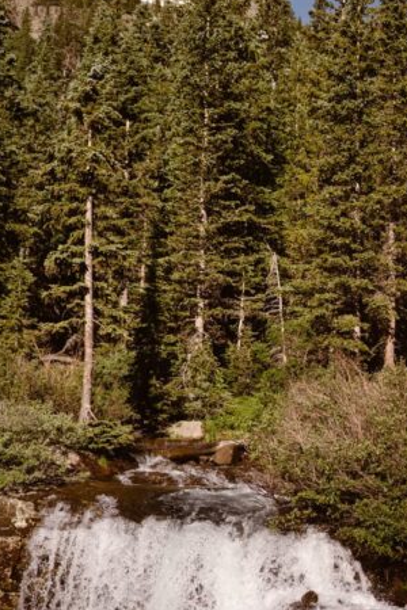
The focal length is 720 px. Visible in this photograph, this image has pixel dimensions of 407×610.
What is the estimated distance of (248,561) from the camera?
15124 mm

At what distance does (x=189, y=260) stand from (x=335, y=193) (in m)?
6.82

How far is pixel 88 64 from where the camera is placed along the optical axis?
102 feet

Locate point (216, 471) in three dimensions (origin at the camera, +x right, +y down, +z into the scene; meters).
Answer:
(0.38, 5.18, 22.23)

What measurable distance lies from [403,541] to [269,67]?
112ft

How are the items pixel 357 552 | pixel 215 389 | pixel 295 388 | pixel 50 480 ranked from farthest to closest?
pixel 215 389
pixel 295 388
pixel 50 480
pixel 357 552

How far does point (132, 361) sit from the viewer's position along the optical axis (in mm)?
29021

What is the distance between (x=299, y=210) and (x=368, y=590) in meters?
20.1

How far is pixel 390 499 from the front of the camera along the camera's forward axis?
626 inches

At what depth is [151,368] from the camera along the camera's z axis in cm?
2978

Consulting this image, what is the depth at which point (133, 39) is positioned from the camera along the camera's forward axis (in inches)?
1693

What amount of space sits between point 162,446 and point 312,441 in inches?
320

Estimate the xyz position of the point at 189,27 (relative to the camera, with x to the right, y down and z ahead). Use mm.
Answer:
(-758, -13545, 35651)

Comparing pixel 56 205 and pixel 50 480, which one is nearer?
pixel 50 480

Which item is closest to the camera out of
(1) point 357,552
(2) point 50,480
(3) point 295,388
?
(1) point 357,552

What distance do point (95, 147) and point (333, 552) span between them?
51.1 feet

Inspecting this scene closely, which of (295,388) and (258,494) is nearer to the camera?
(258,494)

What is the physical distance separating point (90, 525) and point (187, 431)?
10182 millimetres

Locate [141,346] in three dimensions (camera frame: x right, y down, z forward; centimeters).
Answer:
(-261, 175, 2989)

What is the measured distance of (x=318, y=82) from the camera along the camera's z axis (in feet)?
118

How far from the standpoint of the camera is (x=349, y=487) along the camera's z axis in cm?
1633

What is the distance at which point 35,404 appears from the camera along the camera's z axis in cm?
2377

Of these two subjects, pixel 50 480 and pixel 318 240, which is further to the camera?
pixel 318 240
